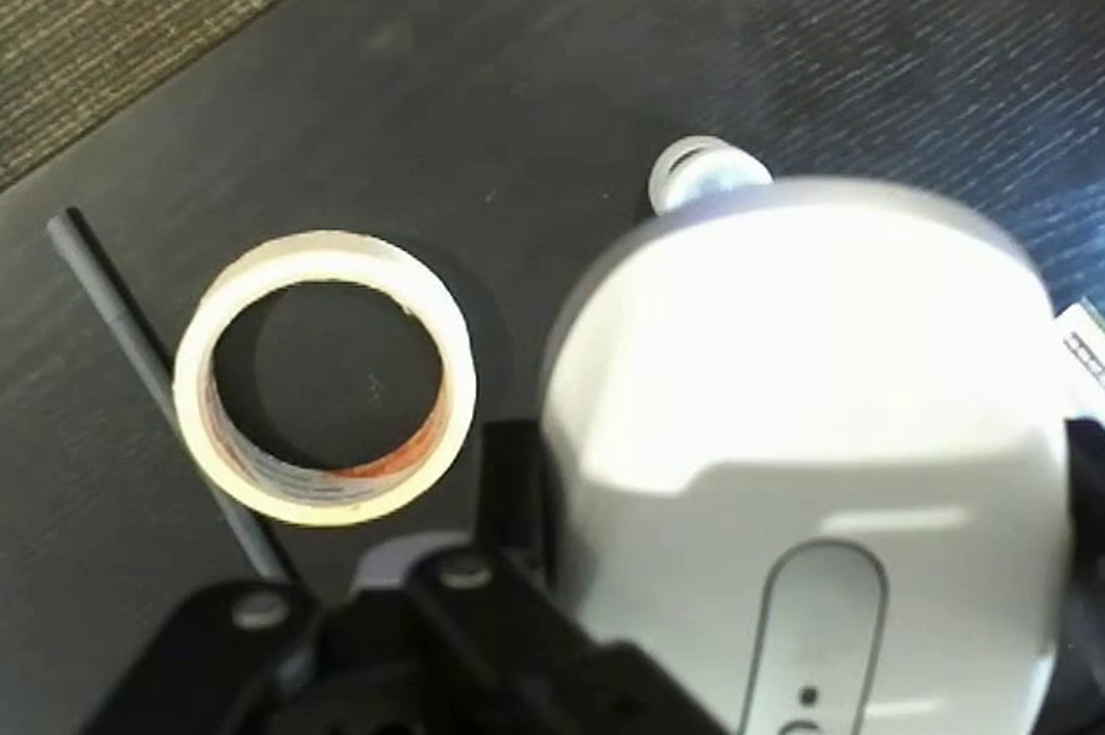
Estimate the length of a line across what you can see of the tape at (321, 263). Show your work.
Actual size ≈ 9.8 cm
Edges: (261, 513), (394, 246)
Size in the image = √((394 - 261)² + (513 - 246)²) = 298 px
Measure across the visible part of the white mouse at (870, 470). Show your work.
Actual size ≈ 6.0 cm
Edges: (545, 466), (1066, 473)
Size in the image = √((1066 - 545)² + (473 - 466)²) = 521 px
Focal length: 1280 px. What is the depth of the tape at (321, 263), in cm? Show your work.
Distance = focal length · actual size / size in the image = 1280 · 9.8 / 298 = 42.1 cm
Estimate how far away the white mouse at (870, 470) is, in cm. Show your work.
Distance = focal length · actual size / size in the image = 1280 · 6.0 / 521 = 14.7 cm
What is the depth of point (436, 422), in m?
0.420
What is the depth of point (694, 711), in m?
0.094
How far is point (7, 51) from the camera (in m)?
1.060
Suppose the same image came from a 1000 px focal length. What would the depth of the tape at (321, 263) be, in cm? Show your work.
Distance = focal length · actual size / size in the image = 1000 · 9.8 / 298 = 32.9 cm
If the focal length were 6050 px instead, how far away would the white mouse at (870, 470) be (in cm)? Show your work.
Distance = focal length · actual size / size in the image = 6050 · 6.0 / 521 = 69.7 cm
